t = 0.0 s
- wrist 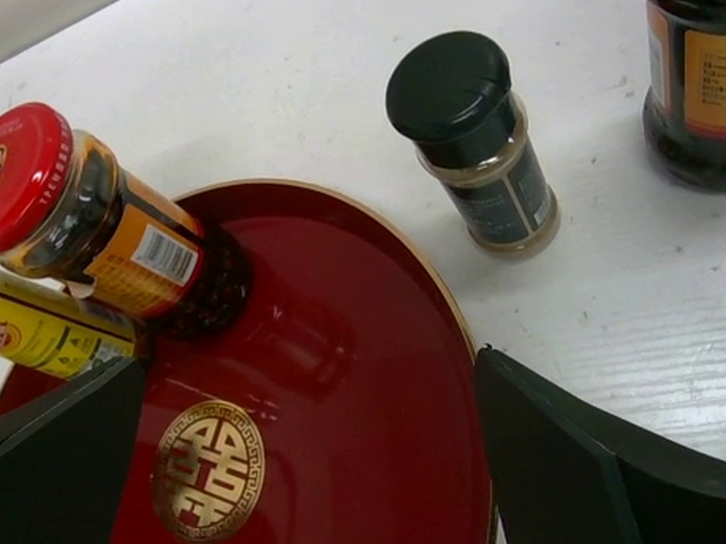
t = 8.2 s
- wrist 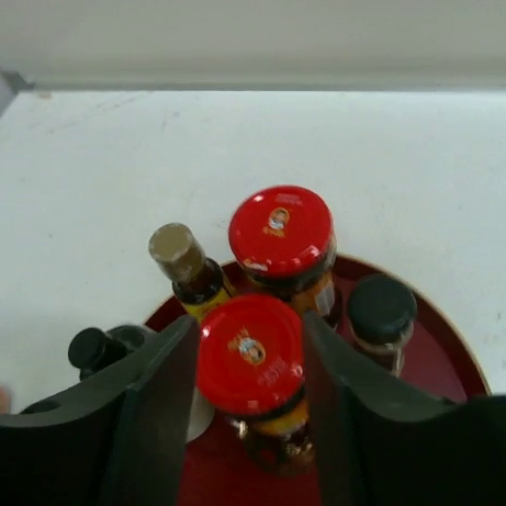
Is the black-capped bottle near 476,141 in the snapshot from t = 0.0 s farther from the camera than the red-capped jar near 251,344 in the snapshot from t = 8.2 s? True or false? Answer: false
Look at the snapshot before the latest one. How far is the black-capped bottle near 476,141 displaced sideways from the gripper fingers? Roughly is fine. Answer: right: 54 millimetres
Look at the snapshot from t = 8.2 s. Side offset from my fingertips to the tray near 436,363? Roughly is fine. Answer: right: 141 millimetres
